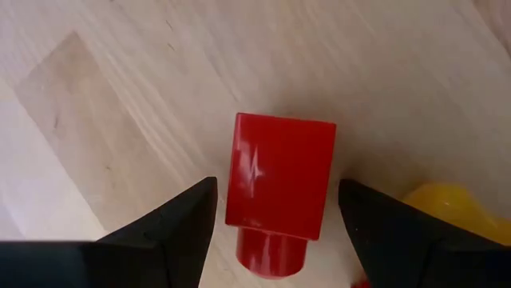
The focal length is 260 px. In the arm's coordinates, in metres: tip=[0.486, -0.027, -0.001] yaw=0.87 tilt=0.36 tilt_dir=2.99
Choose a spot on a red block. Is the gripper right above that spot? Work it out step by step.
Red block: pixel (279, 173)
Spot straight below the gripper: (281, 191)
Error right in the image ~ 0.002 m
Error up in the image ~ 0.013 m
Image right, in the arm's axes = (cos(yaw), sin(yaw)) = (cos(0.87), sin(0.87)) = (0.645, 0.764)
Image up, in the arm's axes = (-sin(yaw), cos(yaw)) = (-0.764, 0.645)
Move = error right * image right + error up * image up = 0.002 * (0.645, 0.764) + 0.013 * (-0.764, 0.645) = (-0.009, 0.010) m
Target = tip + move = (0.486, -0.027) + (-0.009, 0.010) = (0.477, -0.017) m
Distance to move = sqrt((-0.009)**2 + 0.010**2) = 0.013 m
Lined up (within 0.02 m)? 0.013 < 0.02, so yes
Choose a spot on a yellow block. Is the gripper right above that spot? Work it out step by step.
Yellow block: pixel (439, 209)
Spot straight below the gripper: (281, 191)
Error right in the image ~ 0.053 m
Error up in the image ~ -0.001 m
Image right, in the arm's axes = (cos(yaw), sin(yaw)) = (cos(0.87), sin(0.87)) = (0.645, 0.764)
Image up, in the arm's axes = (-sin(yaw), cos(yaw)) = (-0.764, 0.645)
Move = error right * image right + error up * image up = 0.053 * (0.645, 0.764) + (-0.001) * (-0.764, 0.645) = (0.035, 0.040) m
Target = tip + move = (0.486, -0.027) + (0.035, 0.040) = (0.521, 0.013) m
Distance to move = sqrt(0.035**2 + 0.040**2) = 0.053 m
Lined up (within 0.02 m)? 0.053 >= 0.02, so no
